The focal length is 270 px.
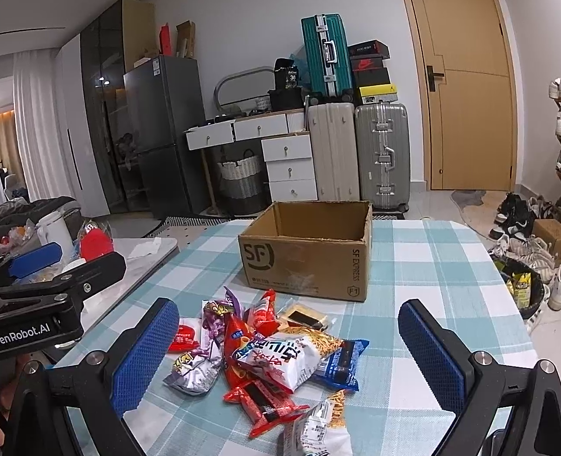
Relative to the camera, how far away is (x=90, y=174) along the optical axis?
272.5cm

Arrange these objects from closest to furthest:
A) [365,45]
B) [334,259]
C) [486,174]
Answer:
[334,259]
[365,45]
[486,174]

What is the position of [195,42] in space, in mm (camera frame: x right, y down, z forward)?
(-899, -1901, 2170)

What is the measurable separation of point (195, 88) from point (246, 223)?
85.56 inches

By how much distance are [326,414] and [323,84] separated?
1.992 m

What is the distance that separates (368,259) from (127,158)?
2.882 meters

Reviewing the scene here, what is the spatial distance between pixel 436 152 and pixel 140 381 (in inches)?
102.48

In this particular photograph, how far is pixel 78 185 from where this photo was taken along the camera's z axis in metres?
2.825

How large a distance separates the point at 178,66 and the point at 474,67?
276.5 centimetres

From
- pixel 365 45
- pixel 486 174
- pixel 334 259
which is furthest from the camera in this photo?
pixel 486 174

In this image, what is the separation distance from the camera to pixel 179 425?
235 mm

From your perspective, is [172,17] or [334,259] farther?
[172,17]

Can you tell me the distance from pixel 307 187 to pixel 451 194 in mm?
1325

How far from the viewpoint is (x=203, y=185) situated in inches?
96.81

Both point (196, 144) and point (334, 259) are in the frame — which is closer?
point (334, 259)

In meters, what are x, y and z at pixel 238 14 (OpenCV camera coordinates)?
(-0.426, -2.057, 1.951)

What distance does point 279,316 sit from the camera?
1.254 feet

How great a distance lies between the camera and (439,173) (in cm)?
214.8

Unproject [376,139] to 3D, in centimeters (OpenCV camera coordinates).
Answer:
(66.1, -61.4, 169.9)

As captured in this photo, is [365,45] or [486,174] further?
[486,174]

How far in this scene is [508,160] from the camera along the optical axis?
1868mm

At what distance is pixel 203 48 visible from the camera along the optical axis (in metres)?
2.181

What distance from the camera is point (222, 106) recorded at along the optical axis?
7.735ft
